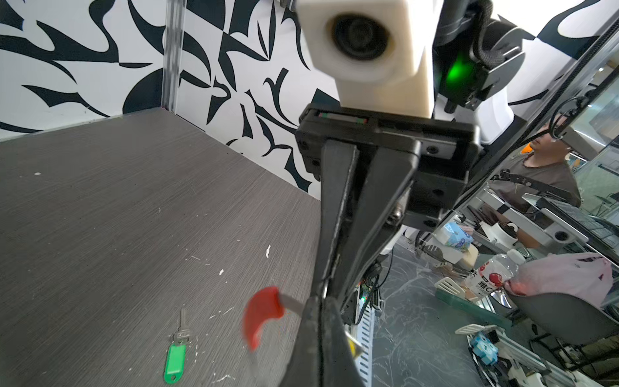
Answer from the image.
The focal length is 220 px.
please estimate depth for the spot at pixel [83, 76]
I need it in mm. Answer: Roughly 560 mm from the viewpoint.
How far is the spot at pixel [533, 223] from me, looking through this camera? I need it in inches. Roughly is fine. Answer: 23 in from the camera.
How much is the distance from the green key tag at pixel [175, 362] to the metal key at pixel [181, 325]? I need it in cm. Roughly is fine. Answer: Approximately 5 cm.
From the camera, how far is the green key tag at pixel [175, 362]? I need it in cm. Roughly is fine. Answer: Somewhere near 33 cm.
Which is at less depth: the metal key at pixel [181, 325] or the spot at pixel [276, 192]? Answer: The metal key at pixel [181, 325], I think.
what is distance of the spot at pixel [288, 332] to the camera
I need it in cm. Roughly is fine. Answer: About 42 cm.
